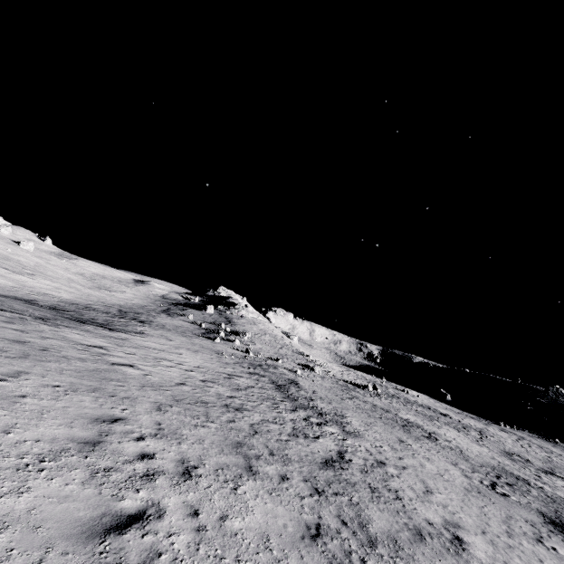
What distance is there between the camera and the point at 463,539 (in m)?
9.00

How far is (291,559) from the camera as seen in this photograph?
513 centimetres

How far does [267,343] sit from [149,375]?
59.6 metres

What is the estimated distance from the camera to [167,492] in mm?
5659

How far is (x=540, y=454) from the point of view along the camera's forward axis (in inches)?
1764

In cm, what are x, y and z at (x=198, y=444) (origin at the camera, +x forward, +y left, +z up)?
(850, 245, -483)

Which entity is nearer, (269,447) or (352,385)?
(269,447)

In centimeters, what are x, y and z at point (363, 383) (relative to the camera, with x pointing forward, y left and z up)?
(6626, -1875, -2357)

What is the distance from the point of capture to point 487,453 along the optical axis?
101 feet

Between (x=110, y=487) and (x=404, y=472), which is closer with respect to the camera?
(x=110, y=487)

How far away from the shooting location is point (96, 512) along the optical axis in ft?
14.5

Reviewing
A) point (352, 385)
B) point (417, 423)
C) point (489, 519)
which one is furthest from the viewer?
point (352, 385)

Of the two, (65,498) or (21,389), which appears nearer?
(65,498)

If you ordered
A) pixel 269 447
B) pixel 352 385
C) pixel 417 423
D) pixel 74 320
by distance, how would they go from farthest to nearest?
pixel 352 385
pixel 417 423
pixel 74 320
pixel 269 447

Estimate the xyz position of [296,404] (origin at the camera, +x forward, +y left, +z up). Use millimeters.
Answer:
(21648, -1096, -9258)

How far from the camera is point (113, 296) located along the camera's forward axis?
75.2 metres

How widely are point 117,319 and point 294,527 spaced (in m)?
41.8

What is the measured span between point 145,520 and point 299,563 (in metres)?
2.79

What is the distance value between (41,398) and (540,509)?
24165 millimetres

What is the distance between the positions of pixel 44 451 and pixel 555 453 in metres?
75.2

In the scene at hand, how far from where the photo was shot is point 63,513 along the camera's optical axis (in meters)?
4.17

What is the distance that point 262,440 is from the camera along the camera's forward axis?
11231 mm

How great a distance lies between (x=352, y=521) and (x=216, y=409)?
731cm
